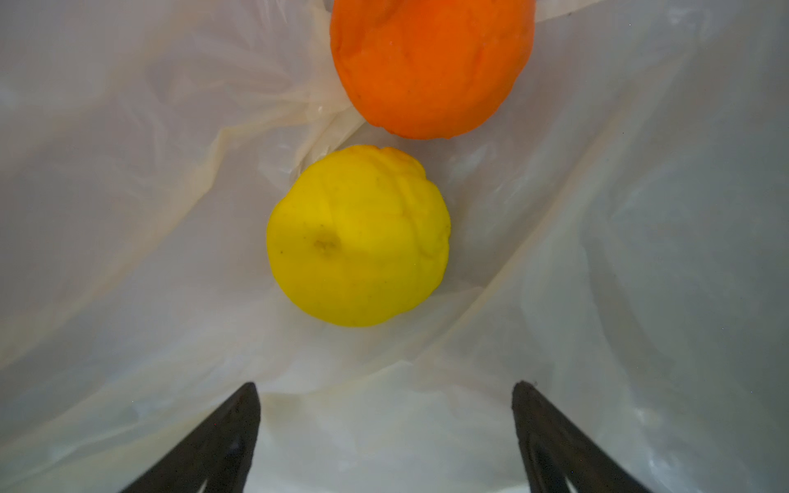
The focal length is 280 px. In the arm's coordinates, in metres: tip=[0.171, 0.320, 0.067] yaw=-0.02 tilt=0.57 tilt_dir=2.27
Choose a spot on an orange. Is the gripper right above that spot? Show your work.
Orange: at (430, 64)
Going straight down, the gripper lands at: (423, 337)
Gap right in the picture ≈ 0.016 m
Gap up in the picture ≈ 0.100 m
Picture right, in the arm's axes = (cos(yaw), sin(yaw)) = (cos(-0.02), sin(-0.02)) = (1.000, -0.020)
Picture up, in the arm's axes = (-sin(yaw), cos(yaw)) = (0.020, 1.000)
Move = gap right * picture right + gap up * picture up = 0.016 * (1.000, -0.020) + 0.100 * (0.020, 1.000) = (0.018, 0.100) m
Goal = tip + move = (0.171, 0.320) + (0.018, 0.100) = (0.189, 0.420) m
Distance to move = sqrt(0.018^2 + 0.100^2) = 0.102 m
Lined up (within 0.02 m)? 0.102 >= 0.02, so no
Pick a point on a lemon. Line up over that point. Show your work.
Lemon: at (358, 236)
Going straight down, the gripper lands at: (423, 337)
Gap right in the picture ≈ -0.006 m
Gap up in the picture ≈ 0.052 m
Picture right, in the arm's axes = (cos(yaw), sin(yaw)) = (cos(-0.02), sin(-0.02)) = (1.000, -0.020)
Picture up, in the arm's axes = (-sin(yaw), cos(yaw)) = (0.020, 1.000)
Move = gap right * picture right + gap up * picture up = -0.006 * (1.000, -0.020) + 0.052 * (0.020, 1.000) = (-0.005, 0.052) m
Goal = tip + move = (0.171, 0.320) + (-0.005, 0.052) = (0.166, 0.372) m
Distance to move = sqrt((-0.005)^2 + 0.052^2) = 0.052 m
Lined up before the move (within 0.02 m)? 0.052 >= 0.02, so no
